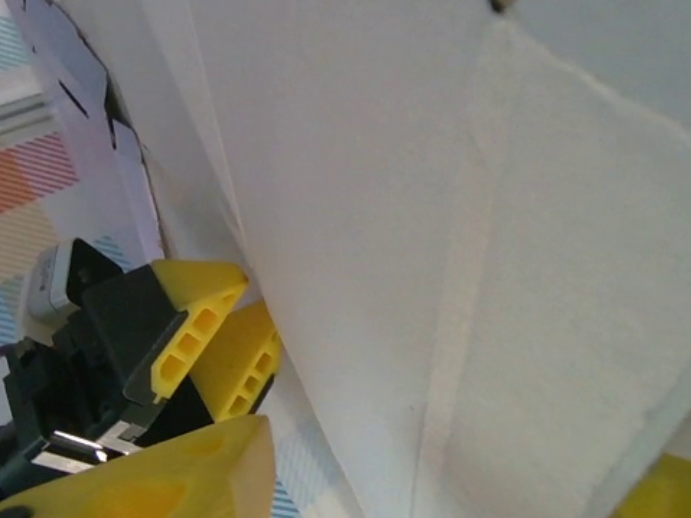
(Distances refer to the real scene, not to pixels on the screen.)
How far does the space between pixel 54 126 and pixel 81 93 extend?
1.405ft

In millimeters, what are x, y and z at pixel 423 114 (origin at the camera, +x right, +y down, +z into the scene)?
(18, -34, 130)

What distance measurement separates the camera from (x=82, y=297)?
0.835 feet

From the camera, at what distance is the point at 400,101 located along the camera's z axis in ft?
0.443

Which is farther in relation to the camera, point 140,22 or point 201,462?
point 140,22

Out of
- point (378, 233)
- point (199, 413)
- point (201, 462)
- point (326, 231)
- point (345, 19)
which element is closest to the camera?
point (201, 462)

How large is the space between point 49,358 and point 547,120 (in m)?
0.223

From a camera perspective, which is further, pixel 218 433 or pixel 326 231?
pixel 326 231

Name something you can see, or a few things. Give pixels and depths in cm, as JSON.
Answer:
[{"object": "paper box", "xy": [505, 215], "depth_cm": 12.3}]

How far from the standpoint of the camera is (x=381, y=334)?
0.213 metres

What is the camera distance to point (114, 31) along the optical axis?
12.96 inches

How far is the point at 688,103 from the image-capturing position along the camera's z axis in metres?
0.078

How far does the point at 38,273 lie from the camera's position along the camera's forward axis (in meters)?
0.309

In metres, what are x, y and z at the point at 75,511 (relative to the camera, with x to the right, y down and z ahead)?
(-0.031, 0.029, 0.069)

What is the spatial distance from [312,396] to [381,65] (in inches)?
9.78

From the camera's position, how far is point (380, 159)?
155 mm

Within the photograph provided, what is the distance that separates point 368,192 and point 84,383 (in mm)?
150

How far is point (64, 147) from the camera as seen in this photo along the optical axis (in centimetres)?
80.4
